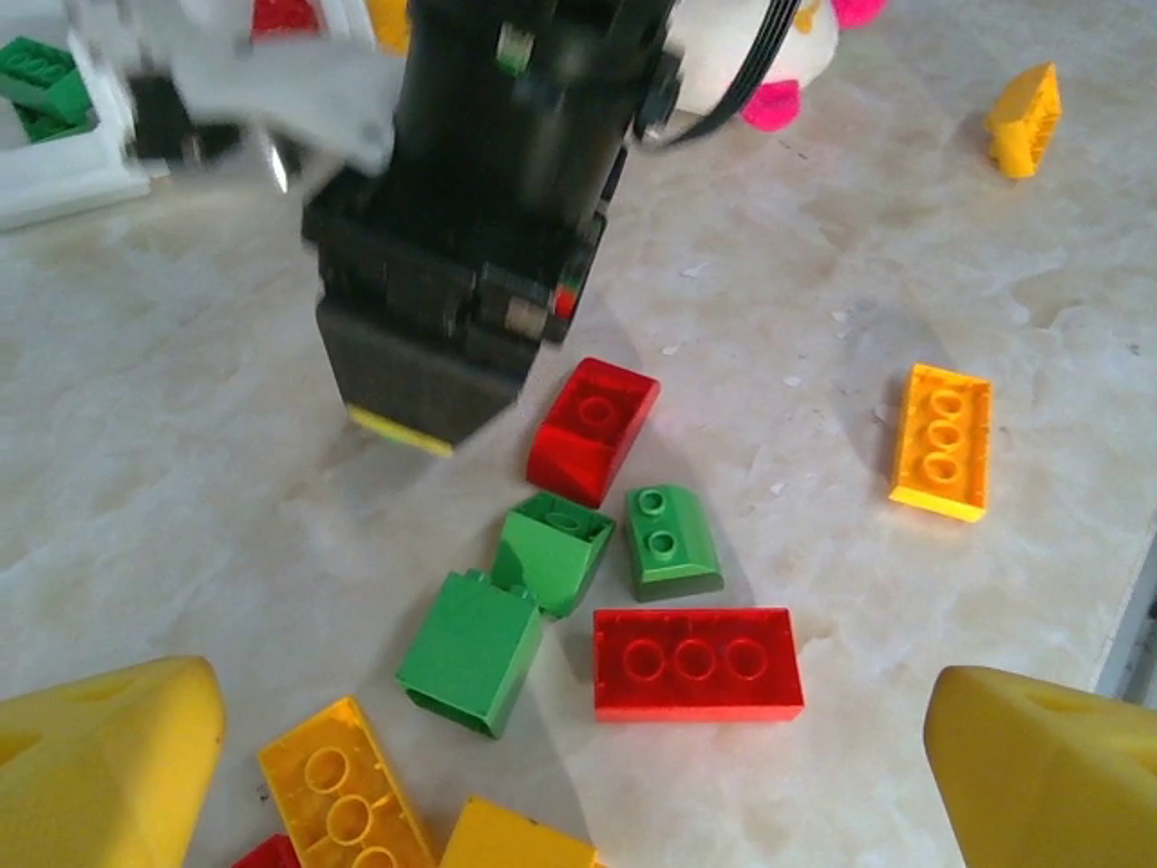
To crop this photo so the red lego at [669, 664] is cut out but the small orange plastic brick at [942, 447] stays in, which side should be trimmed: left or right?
Left.
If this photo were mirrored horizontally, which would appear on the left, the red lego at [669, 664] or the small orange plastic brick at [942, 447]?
The small orange plastic brick.
